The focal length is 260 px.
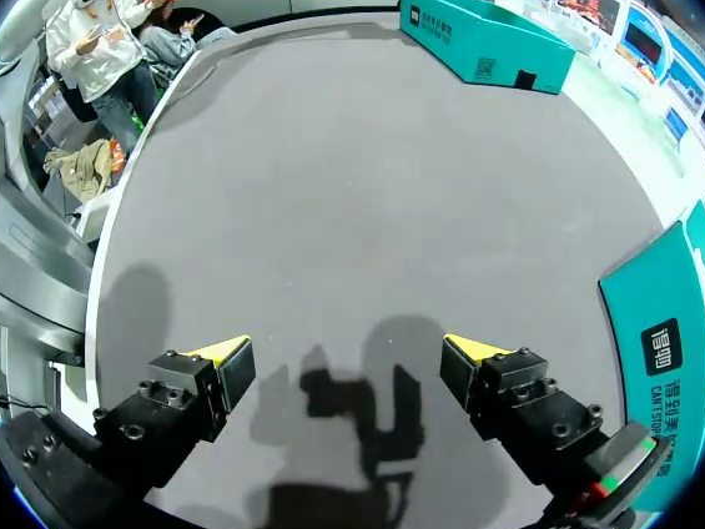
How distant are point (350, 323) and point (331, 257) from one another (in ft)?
0.206

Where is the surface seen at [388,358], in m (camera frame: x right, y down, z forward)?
(0.029, 0.076, 0.202)

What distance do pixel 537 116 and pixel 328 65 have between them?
0.407 meters

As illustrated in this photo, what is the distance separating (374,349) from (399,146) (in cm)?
23.3

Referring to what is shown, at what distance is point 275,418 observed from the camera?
0.602 feet

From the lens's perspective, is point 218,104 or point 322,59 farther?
point 322,59

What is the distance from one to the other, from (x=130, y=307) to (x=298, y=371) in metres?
0.215

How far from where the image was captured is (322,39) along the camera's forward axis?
1.583ft

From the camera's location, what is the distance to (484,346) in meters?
0.095

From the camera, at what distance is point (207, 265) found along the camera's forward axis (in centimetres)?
24.1

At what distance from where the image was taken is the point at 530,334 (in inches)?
7.88

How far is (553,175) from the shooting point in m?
0.277

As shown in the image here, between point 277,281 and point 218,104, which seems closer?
point 277,281

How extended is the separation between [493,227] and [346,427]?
9.19 inches

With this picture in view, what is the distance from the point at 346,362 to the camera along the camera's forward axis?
0.664 feet

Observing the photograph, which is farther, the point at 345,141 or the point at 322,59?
the point at 322,59

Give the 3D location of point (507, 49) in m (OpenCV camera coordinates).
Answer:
(0.284, -0.379, 0.294)

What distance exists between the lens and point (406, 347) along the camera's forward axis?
0.205 metres

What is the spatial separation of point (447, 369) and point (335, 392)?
112 mm

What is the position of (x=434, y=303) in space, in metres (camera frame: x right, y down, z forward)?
(0.071, 0.034, 0.219)

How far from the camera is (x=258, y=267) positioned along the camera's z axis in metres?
0.239

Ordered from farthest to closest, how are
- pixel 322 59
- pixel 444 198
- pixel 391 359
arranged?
pixel 322 59 → pixel 444 198 → pixel 391 359

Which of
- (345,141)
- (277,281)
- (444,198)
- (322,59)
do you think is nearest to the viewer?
(277,281)
